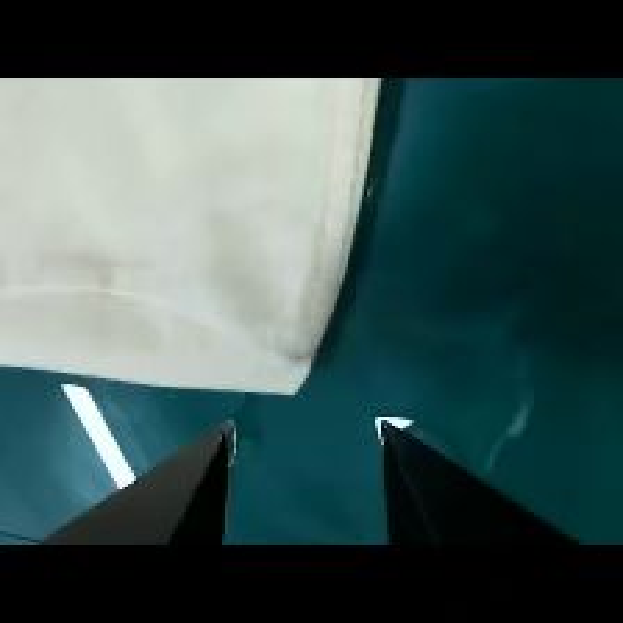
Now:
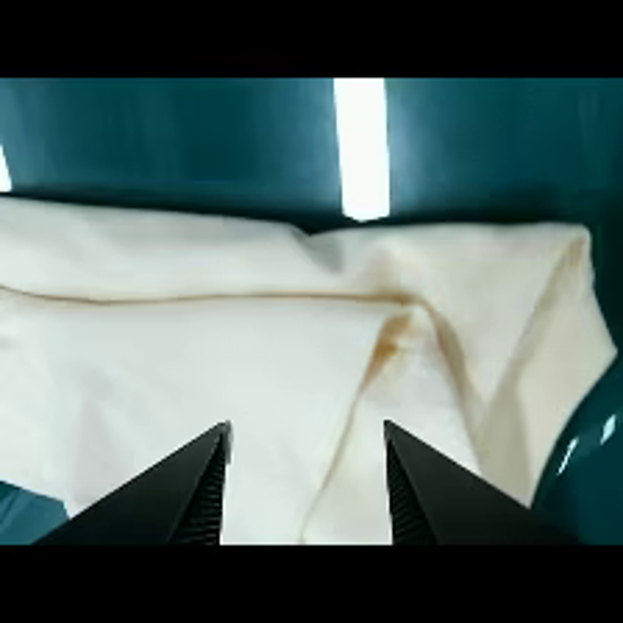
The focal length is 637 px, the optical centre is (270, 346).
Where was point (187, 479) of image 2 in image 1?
on the gripper
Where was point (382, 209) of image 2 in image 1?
out of view
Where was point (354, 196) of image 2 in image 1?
out of view
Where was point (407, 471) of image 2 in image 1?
on the gripper
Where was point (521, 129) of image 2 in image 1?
out of view
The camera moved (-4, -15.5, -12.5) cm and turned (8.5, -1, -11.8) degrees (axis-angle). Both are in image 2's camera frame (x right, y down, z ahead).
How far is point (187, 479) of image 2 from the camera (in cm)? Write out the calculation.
In image 1: it moves with the camera, so can't triangulate
Depth by eye: about 12.9 cm
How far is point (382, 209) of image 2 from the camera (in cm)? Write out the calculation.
In image 1: out of view, so can't triangulate
Depth by eye: about 23.6 cm
